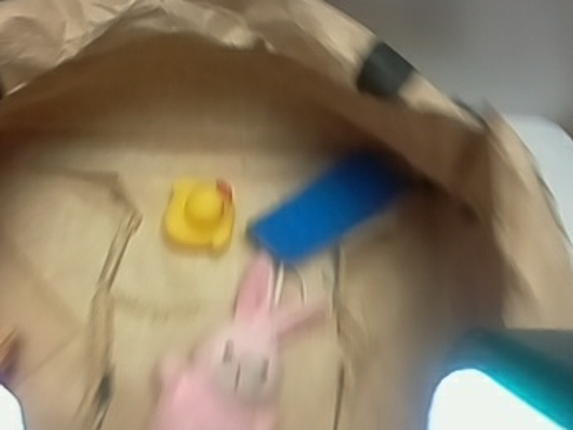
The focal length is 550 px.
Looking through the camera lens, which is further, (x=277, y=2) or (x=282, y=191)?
(x=282, y=191)

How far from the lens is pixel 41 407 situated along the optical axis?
0.21 meters

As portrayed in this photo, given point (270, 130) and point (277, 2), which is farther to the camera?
point (270, 130)

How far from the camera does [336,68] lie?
184 millimetres

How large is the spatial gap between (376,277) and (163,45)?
0.14 metres

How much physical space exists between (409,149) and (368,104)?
3.1 centimetres

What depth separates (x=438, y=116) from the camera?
0.19 meters

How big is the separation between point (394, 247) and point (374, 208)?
0.080 feet

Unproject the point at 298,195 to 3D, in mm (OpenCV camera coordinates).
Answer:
(6, -9, 246)

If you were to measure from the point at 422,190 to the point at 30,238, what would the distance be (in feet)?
0.60

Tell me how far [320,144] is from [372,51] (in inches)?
3.48

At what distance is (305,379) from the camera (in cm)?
24.0

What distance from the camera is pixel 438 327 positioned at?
0.26 meters

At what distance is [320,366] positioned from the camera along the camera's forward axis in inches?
9.57

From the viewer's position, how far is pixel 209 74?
0.24m

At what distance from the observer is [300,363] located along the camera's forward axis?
24.1cm

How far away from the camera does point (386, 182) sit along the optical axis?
10.09 inches

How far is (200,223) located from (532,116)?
0.613 ft

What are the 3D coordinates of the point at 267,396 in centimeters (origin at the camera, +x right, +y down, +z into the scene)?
(-0.7, 7.2, 21.8)

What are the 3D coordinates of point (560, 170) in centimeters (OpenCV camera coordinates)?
(14.5, -2.3, 30.2)

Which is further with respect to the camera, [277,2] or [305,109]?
[305,109]
